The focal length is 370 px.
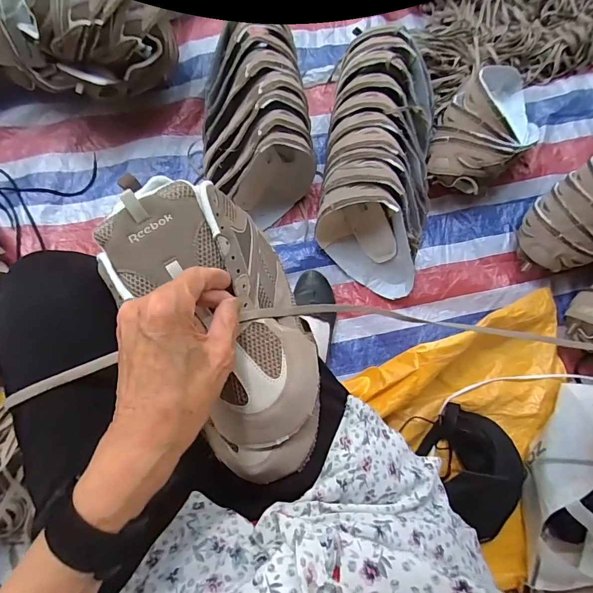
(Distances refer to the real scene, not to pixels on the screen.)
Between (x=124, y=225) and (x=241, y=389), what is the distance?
0.519ft

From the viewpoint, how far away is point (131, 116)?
0.858 meters

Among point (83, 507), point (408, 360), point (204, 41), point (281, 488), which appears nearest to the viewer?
point (83, 507)

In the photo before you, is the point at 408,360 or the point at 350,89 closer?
the point at 408,360

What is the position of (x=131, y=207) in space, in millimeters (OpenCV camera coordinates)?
(-129, -70, 293)

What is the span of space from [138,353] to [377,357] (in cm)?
63.9

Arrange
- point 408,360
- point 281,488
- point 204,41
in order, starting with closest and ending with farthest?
1. point 281,488
2. point 408,360
3. point 204,41

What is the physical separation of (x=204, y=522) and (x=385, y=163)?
0.616 metres

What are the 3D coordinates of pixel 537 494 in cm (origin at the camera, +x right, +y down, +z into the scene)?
(43.6, 35.7, 67.4)

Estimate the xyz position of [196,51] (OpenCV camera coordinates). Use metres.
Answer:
(-0.238, -0.586, 0.891)

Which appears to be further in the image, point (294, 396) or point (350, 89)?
point (350, 89)

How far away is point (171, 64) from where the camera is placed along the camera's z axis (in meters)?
0.765

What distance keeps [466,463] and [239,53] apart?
2.975ft

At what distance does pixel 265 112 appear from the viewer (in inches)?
27.20

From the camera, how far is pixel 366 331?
0.795 m

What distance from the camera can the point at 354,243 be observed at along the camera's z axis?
796 mm

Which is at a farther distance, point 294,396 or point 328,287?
point 328,287

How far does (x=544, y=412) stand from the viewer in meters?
0.772

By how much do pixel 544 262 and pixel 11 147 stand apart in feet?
3.889

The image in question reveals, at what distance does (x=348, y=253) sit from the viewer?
2.636ft

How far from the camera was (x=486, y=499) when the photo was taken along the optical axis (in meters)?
0.722

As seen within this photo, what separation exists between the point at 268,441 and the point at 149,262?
170 millimetres

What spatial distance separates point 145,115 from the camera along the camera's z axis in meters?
0.858
